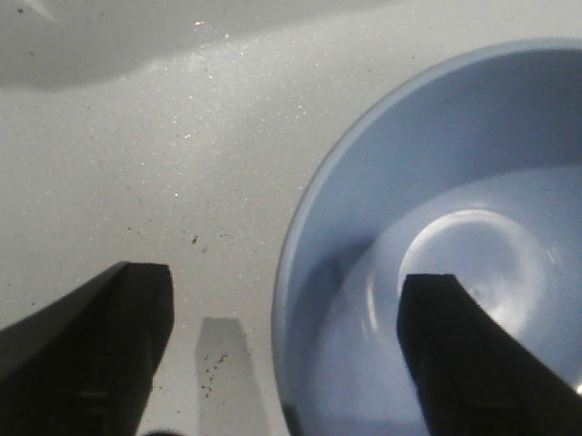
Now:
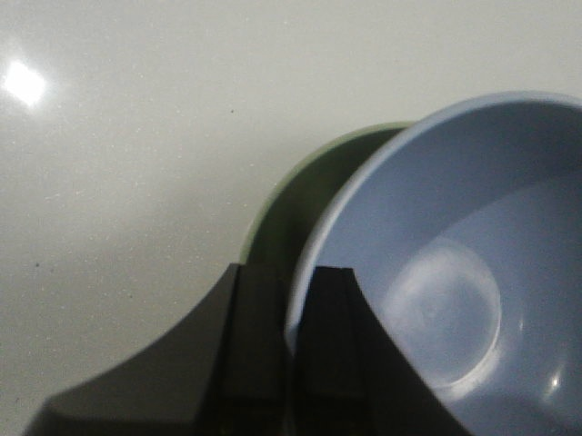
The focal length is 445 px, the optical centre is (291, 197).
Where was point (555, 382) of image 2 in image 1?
out of view
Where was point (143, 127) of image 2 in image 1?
out of view
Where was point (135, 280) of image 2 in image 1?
out of view
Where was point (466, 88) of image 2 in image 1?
out of view
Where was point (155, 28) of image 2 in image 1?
out of view
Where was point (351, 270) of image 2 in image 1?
on the gripper
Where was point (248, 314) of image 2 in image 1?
on the gripper
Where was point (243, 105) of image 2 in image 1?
out of view
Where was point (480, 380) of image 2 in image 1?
out of view
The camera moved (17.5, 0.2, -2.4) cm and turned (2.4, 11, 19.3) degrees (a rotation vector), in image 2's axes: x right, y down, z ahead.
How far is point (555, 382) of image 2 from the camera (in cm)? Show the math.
Same point in image 1: out of view, so can't triangulate
Depth: about 16.0 cm
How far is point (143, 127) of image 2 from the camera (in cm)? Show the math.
Same point in image 1: out of view, so can't triangulate
Depth: about 20.8 cm
